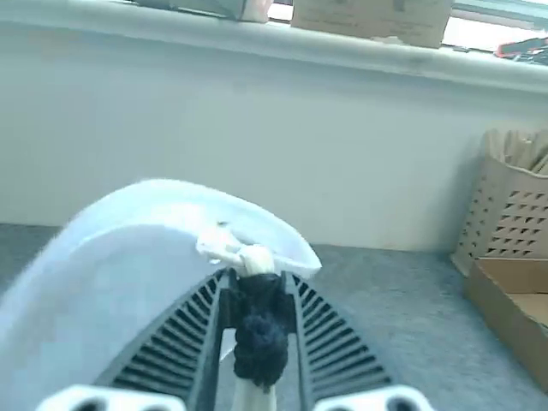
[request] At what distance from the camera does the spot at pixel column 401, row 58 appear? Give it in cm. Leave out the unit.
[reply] 51.5
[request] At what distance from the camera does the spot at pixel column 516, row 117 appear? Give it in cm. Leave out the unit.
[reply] 58.1
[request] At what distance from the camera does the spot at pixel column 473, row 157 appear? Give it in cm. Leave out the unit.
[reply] 59.9
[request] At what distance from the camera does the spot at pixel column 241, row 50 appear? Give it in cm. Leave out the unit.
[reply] 48.4
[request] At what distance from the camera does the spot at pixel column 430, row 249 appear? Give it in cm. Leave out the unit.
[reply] 65.7
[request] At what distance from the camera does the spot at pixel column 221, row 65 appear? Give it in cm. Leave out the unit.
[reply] 48.8
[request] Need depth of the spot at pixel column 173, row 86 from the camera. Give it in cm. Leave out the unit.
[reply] 49.0
